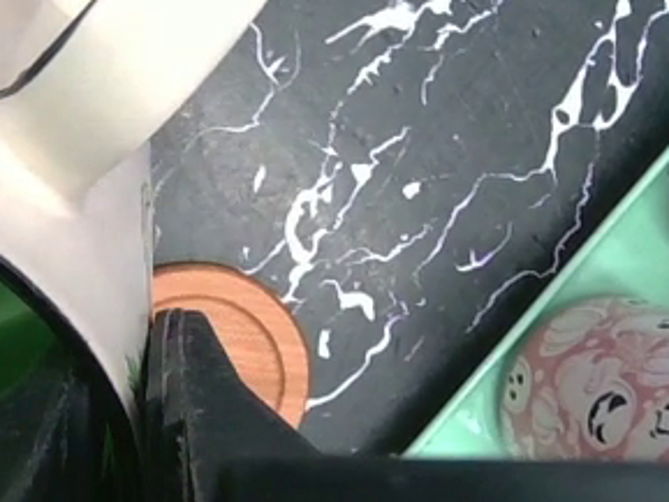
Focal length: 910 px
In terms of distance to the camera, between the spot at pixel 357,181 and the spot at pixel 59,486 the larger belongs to the spot at pixel 357,181.
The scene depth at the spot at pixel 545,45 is 0.362 metres.
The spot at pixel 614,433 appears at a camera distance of 0.297 metres.
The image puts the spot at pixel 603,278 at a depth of 0.378 metres.
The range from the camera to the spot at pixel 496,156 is 0.364 metres.
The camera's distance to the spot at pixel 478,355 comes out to 0.376 metres.
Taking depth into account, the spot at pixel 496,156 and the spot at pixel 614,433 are 0.116 metres apart.
